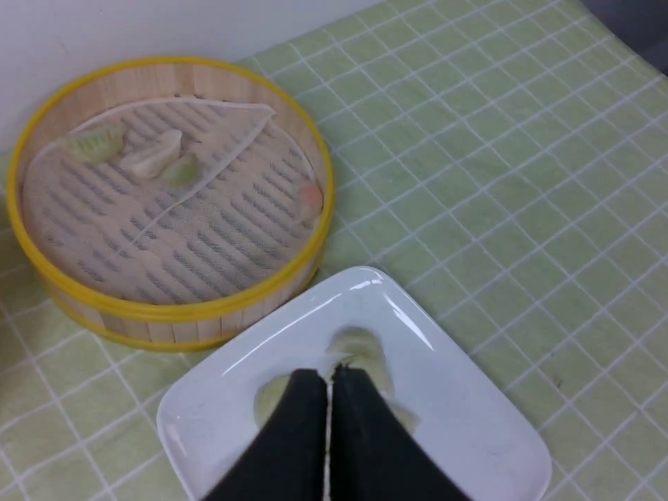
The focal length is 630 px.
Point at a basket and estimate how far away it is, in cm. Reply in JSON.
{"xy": [168, 268], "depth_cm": 51.7}
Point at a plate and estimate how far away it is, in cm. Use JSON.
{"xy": [477, 437], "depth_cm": 49.8}
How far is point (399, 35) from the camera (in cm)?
73.7
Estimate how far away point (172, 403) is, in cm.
46.5
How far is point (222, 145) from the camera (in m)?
0.59
